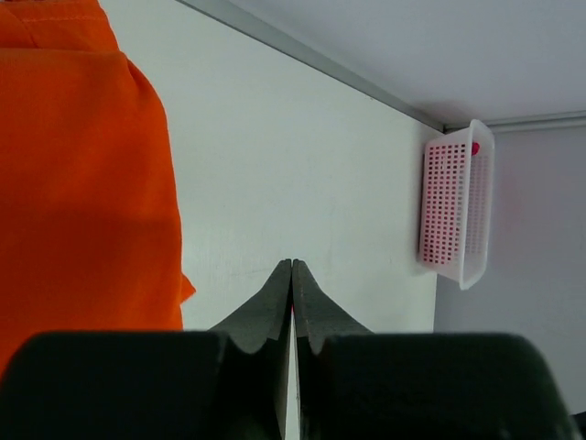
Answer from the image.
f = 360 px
(1) Out of the orange shirt at pixel (82,183) and the spot at (224,286), which is closer in?
Solution: the orange shirt at pixel (82,183)
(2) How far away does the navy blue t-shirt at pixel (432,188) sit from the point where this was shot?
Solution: The camera can't see the navy blue t-shirt from here.
(3) Estimate the camera's range to the spot at (519,423).
Solution: 2.8 cm
(4) how far apart the spot at (382,188) and the spot at (497,64)
Solution: 25.0 cm
